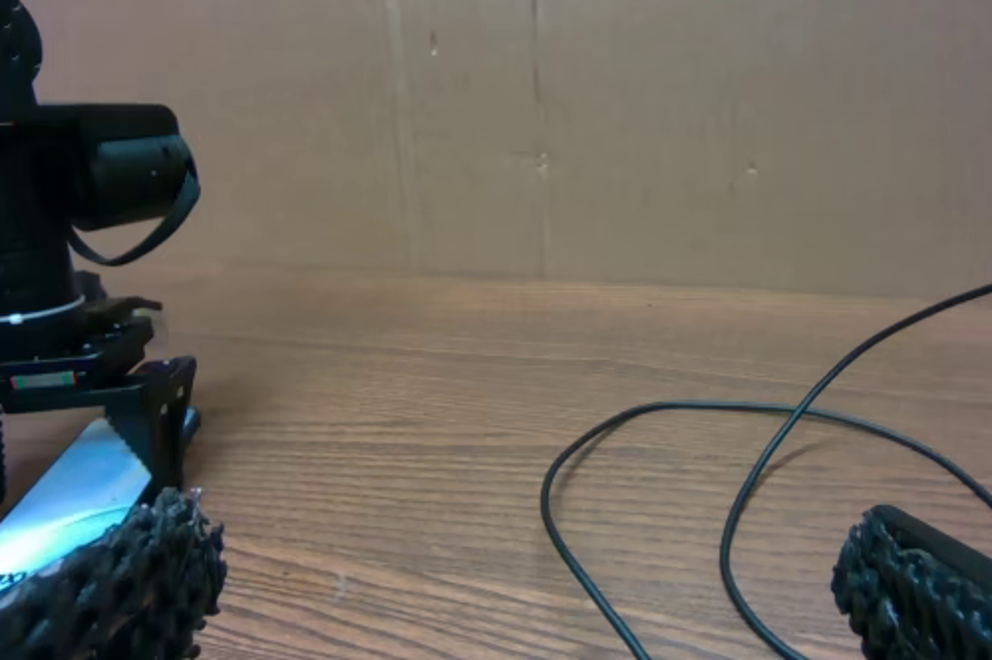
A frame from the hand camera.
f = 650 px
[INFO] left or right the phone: left
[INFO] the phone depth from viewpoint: 15 in
